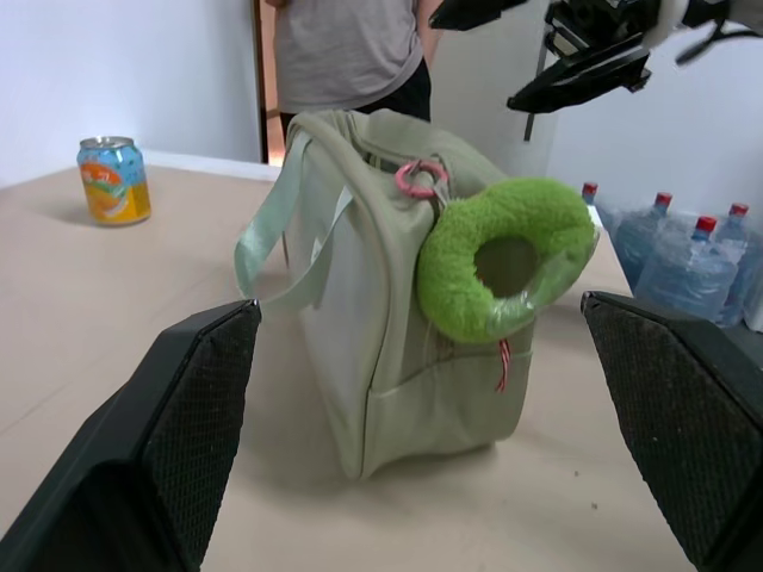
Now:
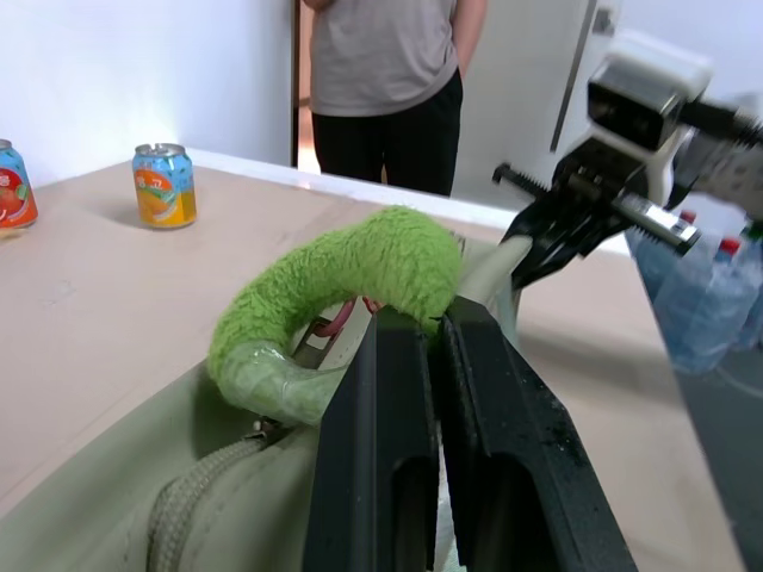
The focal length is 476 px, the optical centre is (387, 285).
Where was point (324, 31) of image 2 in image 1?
[286, 29]
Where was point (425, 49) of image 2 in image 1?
[389, 40]
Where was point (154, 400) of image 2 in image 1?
moved
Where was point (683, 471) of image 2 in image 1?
hidden
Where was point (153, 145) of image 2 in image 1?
[99, 139]
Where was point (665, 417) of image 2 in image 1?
hidden
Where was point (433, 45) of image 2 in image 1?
[397, 37]
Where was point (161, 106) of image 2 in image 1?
[117, 107]
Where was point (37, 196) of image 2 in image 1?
out of view
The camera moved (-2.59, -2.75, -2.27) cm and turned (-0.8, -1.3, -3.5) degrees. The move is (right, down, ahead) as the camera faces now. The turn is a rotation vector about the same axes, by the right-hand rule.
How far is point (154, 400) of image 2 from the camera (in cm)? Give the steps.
In image 1: it moved, so can't triangulate
Depth ~ 12.3 cm
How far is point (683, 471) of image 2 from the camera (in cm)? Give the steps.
In image 1: hidden, so can't triangulate
Depth ~ 31.5 cm
